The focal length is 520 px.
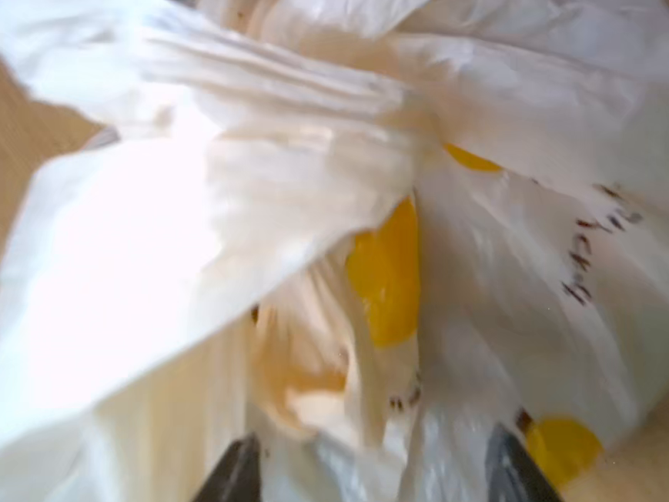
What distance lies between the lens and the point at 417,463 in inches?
6.59

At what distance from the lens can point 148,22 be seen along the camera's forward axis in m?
0.094

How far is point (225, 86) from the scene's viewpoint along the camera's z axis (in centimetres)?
9.3

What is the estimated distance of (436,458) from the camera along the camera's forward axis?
6.64 inches

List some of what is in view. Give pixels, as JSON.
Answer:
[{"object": "gathered twist", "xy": [402, 103]}]

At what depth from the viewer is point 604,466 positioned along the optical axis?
9.29 inches

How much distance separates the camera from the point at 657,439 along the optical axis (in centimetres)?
23.3

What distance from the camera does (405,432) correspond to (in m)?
0.163

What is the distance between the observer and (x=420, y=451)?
168 mm
